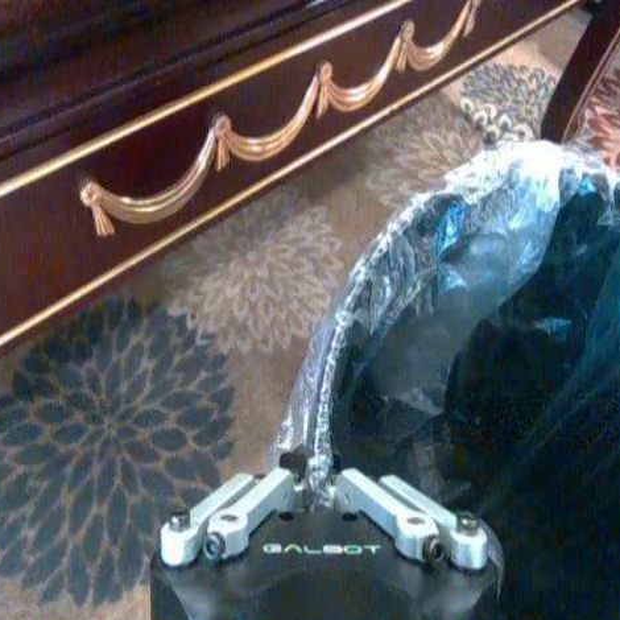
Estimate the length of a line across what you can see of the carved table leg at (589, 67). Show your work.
Actual size ≈ 6.5 cm
Endpoints: (571, 57), (601, 73)
Size in the image = √((601 - 571)² + (73 - 57)²) = 34 px
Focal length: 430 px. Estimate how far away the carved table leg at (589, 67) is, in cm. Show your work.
Distance from the camera = focal length · actual size / size in the image = 430 · 6.5 / 34 = 82.2 cm
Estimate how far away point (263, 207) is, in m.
0.872
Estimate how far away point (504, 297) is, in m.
0.222
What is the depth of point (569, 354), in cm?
23.4
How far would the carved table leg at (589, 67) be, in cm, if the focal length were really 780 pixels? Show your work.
Distance from the camera = focal length · actual size / size in the image = 780 · 6.5 / 34 = 149.1 cm
